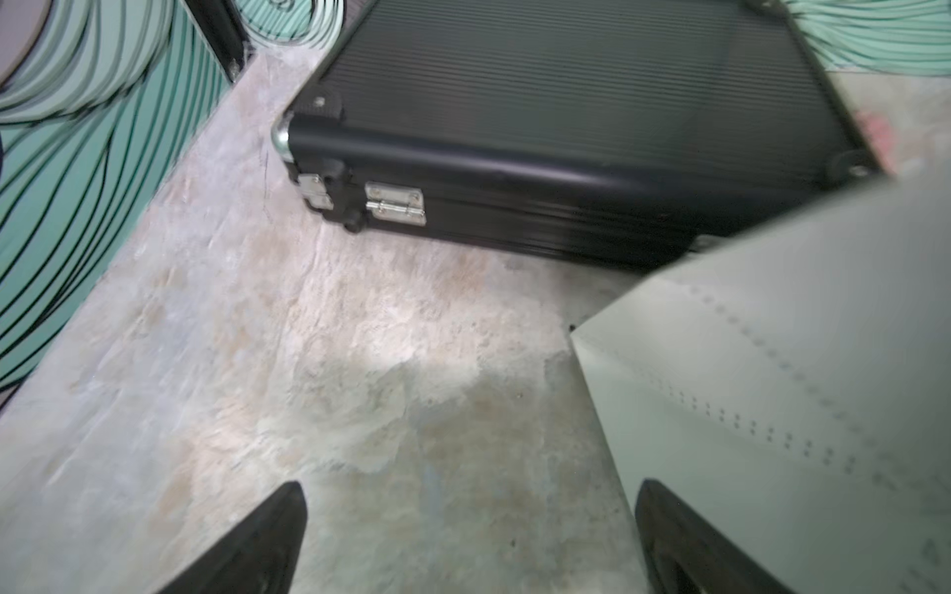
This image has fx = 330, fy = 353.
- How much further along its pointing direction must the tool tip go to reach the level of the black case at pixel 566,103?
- ~0.140 meters
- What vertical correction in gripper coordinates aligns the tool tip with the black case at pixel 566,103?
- Up 0.096 meters
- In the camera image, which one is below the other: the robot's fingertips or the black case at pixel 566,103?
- The robot's fingertips
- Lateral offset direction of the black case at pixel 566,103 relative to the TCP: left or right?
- Right
